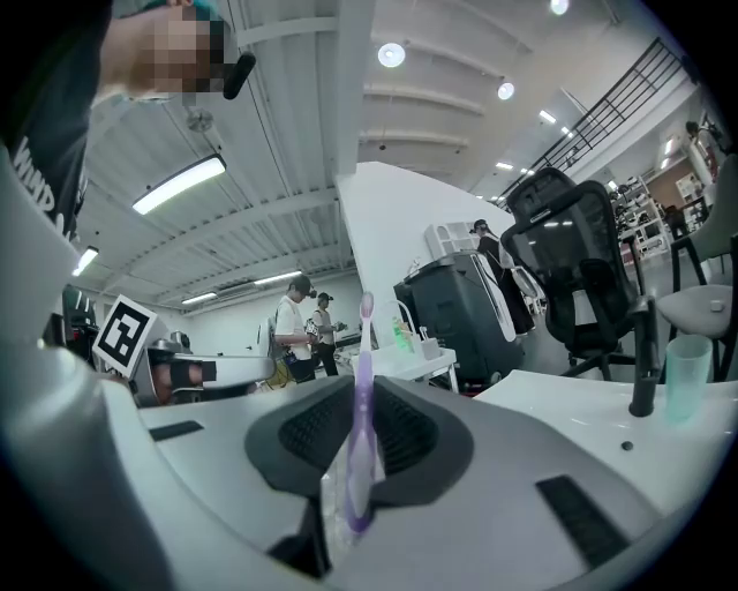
Query: How far does the camera sit from the spot at pixel (x=296, y=209) in metres?
Result: 2.16 m.
Query: Of the spot at pixel (x=406, y=334) and the spot at pixel (x=408, y=162), which is a longer way from the camera?
Result: The spot at pixel (x=408, y=162).
Query: How far into the scene is the spot at pixel (x=414, y=254), counting from the camera in metres?
Result: 2.51 m.
Query: depth from camera for the spot at pixel (x=248, y=365)
Answer in metres.
Result: 0.15 m.
Query: How far off is the spot at pixel (x=503, y=172) from whoever took this picture in metres?
Result: 4.84 m.
Query: I want to know how far the spot at pixel (x=465, y=152) is from the camera. Answer in metres.
Result: 5.02 m.
Query: how far is the spot at pixel (x=406, y=334) from the spot at pixel (x=248, y=365) in real life
Answer in metres.
Result: 0.99 m.
